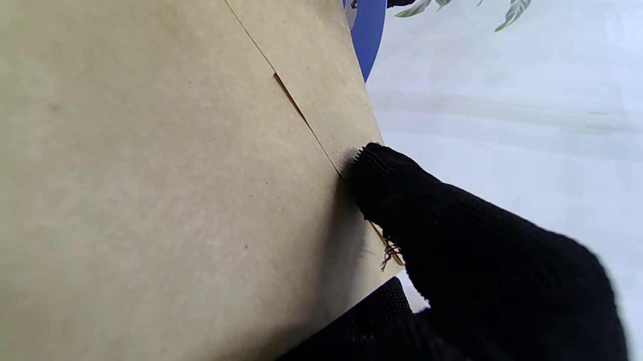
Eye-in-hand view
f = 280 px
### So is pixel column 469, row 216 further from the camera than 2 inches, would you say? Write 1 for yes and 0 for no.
1

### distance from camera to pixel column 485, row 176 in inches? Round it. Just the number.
16

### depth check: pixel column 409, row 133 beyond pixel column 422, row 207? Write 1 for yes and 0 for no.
1

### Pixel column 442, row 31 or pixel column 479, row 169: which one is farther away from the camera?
pixel column 442, row 31

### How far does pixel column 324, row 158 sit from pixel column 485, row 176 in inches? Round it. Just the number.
15

